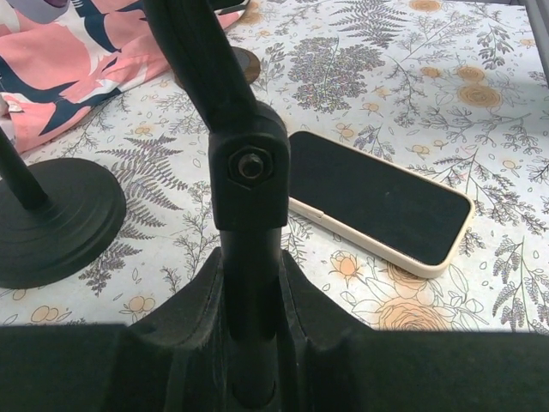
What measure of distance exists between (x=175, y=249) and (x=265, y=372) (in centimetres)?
14.7

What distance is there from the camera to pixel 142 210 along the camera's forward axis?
0.899 ft

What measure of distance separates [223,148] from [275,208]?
0.86 inches

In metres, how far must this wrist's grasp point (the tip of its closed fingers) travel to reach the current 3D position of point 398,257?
0.118

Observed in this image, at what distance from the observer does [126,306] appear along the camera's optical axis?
22.3 cm

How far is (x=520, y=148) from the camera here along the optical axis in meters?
0.311

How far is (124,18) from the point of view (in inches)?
15.83

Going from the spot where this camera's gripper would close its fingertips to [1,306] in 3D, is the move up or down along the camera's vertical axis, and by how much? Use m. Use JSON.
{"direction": "down", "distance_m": 0.043}

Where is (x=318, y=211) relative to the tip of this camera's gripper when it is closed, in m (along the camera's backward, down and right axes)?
(-0.105, -0.016, 0.038)

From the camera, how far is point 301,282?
0.106 meters

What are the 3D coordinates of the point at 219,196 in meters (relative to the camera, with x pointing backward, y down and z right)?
(-0.097, -0.003, -0.015)

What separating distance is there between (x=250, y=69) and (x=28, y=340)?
395 mm

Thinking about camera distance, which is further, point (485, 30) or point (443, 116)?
point (485, 30)

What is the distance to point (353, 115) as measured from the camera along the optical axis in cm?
34.5

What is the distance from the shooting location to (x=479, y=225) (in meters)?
0.259

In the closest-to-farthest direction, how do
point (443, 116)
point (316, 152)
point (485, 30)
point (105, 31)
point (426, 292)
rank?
point (426, 292) → point (316, 152) → point (443, 116) → point (105, 31) → point (485, 30)

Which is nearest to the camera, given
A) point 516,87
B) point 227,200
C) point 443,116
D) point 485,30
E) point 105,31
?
point 227,200

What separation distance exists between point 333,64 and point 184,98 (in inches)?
6.54

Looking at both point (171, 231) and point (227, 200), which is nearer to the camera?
point (227, 200)

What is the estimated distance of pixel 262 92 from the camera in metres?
0.375

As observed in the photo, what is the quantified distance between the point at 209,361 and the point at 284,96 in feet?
1.098

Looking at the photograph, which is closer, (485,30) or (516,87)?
(516,87)

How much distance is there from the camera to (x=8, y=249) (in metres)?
0.233

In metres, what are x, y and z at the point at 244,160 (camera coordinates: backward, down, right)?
(-0.093, -0.012, -0.008)

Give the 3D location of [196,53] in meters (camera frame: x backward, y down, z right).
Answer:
(-0.085, -0.035, -0.018)

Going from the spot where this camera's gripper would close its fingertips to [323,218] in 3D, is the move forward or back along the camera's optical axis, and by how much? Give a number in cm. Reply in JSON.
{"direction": "forward", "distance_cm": 10.3}

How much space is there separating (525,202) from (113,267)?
0.965ft
